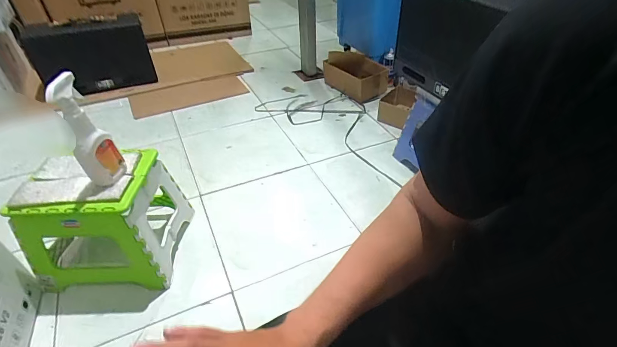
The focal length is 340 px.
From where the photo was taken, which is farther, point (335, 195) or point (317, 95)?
point (317, 95)

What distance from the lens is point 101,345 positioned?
77.9cm

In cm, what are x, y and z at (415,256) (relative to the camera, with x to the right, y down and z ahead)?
(12.2, 9.4, 38.1)

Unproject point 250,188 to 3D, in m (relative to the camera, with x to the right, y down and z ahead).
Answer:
(-0.197, 0.053, 1.186)

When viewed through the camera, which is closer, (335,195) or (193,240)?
(193,240)

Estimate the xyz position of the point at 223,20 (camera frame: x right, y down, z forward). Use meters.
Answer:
(-0.521, -0.944, 2.197)

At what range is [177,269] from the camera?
3.063 ft

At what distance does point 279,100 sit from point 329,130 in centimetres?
34.8

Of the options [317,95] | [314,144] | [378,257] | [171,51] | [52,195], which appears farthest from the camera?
[171,51]

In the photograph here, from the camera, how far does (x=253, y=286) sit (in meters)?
0.89

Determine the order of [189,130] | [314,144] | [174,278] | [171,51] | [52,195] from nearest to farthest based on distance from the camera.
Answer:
1. [52,195]
2. [174,278]
3. [314,144]
4. [189,130]
5. [171,51]

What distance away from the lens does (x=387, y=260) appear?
379mm

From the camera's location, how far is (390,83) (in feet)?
5.55

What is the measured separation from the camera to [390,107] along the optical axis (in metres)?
1.54

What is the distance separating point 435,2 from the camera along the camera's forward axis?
0.99m

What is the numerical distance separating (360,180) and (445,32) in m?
0.54

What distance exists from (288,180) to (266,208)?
0.507 feet

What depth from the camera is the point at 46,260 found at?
0.84 metres

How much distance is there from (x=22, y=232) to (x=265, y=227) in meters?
0.57

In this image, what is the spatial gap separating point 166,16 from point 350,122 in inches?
51.70

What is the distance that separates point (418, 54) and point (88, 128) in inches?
35.87

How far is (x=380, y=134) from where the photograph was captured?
57.11 inches

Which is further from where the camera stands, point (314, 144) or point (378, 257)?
point (314, 144)
